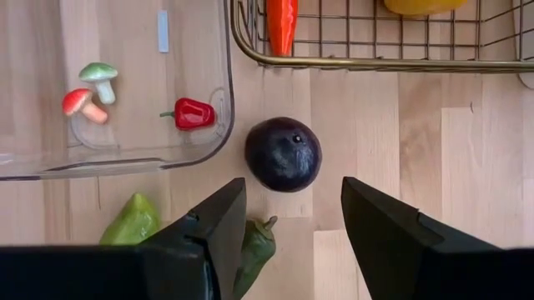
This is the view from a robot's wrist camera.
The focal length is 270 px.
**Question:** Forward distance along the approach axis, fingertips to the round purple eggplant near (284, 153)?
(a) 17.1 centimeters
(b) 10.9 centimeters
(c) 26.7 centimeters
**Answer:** b

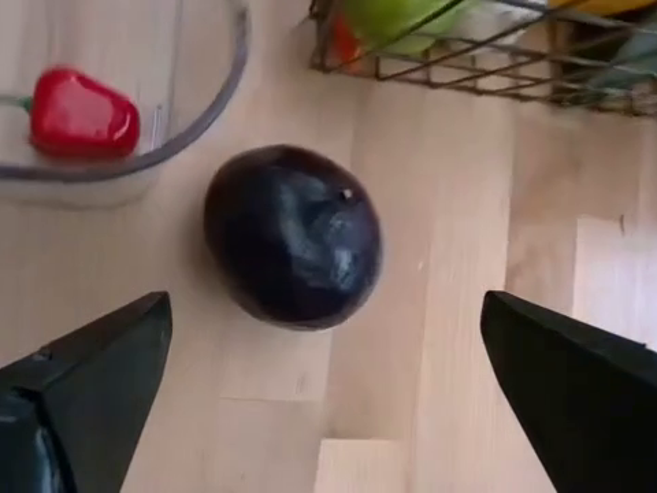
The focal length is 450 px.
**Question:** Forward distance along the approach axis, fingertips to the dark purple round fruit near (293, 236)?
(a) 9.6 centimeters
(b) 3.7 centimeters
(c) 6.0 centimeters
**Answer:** b

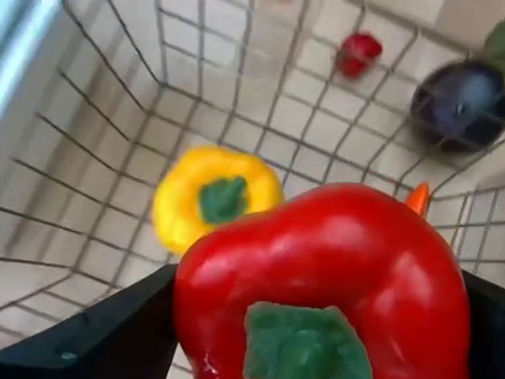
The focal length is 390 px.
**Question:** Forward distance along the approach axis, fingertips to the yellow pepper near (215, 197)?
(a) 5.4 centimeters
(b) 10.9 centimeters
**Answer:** b

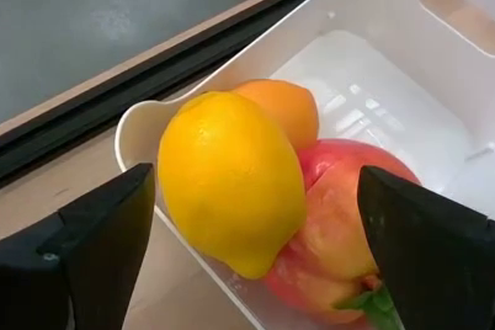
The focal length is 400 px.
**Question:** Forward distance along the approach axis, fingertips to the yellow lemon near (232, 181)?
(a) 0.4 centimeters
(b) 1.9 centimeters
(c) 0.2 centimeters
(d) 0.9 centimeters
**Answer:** b

